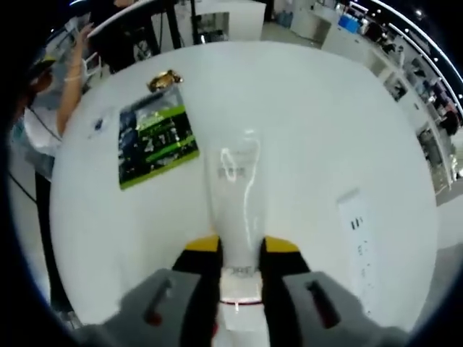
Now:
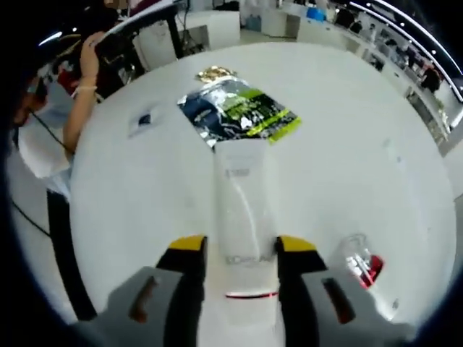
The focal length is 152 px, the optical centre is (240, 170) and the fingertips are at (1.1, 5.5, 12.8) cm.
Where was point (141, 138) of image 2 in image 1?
[92, 142]
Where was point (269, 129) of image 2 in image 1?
[164, 158]
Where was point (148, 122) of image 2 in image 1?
[99, 128]
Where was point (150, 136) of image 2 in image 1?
[97, 142]
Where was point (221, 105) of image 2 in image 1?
[141, 124]
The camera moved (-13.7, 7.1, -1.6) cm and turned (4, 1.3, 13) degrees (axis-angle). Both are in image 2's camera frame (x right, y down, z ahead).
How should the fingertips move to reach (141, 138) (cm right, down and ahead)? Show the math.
Match in image 1: (92, 142)
Lens distortion: too large to triangulate
Depth ≈ 18.5 cm
Right of the camera ≈ -14.6 cm
Down from the camera ≈ -4.7 cm
Offset = (right, down, depth) − fingertips = (-14.6, -4.7, 18.5) − (1.1, 5.5, 12.8) = (-15.7, -10.2, 5.7) cm
Between the fingers? no
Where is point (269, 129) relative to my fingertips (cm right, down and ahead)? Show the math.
Match in image 1: (164, 158)
Lens distortion: too large to triangulate
Depth ≈ 18.3 cm
Right of the camera ≈ 3.6 cm
Down from the camera ≈ -5.1 cm
Offset = (right, down, depth) − fingertips = (3.6, -5.1, 18.3) − (1.1, 5.5, 12.8) = (2.5, -10.6, 5.5) cm
Between the fingers? no
